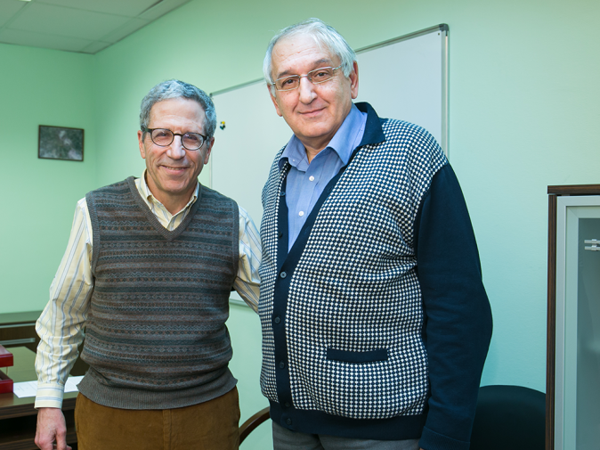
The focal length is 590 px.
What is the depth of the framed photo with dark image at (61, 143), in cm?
484.0
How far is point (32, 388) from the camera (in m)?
2.191
